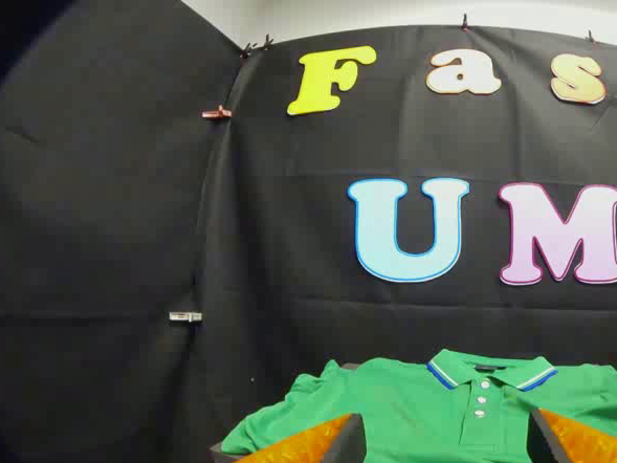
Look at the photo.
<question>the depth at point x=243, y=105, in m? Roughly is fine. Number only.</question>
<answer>1.22</answer>
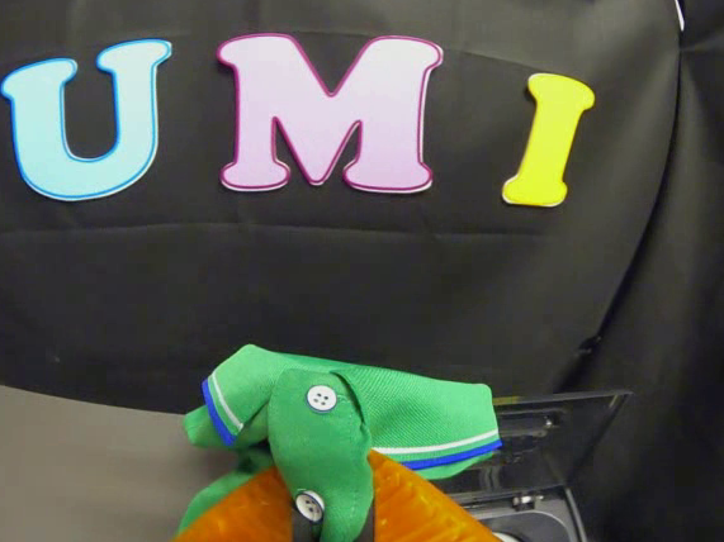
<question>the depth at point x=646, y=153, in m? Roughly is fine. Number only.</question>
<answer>0.73</answer>
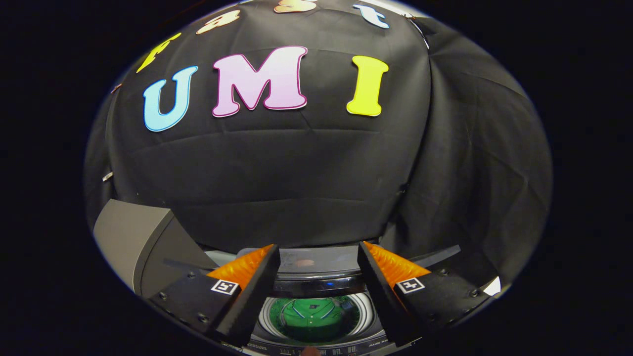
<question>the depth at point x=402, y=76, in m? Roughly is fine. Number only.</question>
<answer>0.48</answer>
